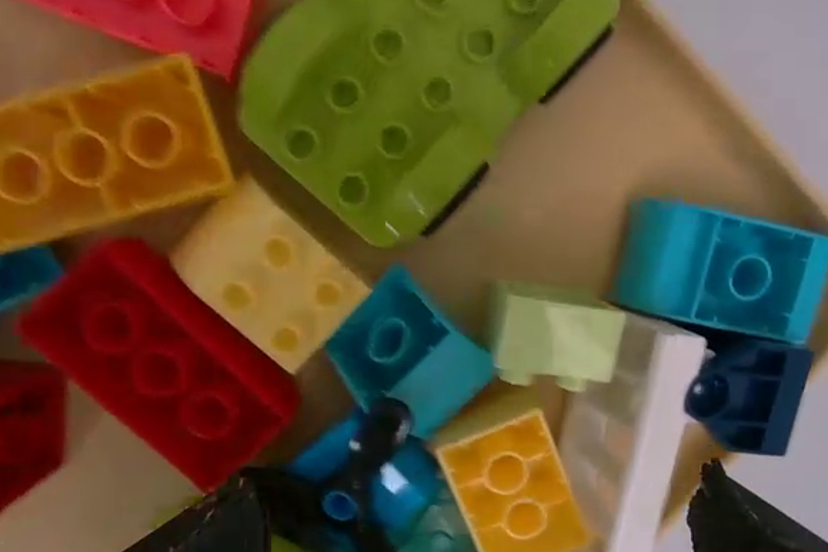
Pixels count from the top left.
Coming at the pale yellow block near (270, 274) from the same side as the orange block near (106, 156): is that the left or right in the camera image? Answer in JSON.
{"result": "left"}
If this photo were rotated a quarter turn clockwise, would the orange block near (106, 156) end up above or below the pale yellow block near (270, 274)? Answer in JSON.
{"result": "above"}
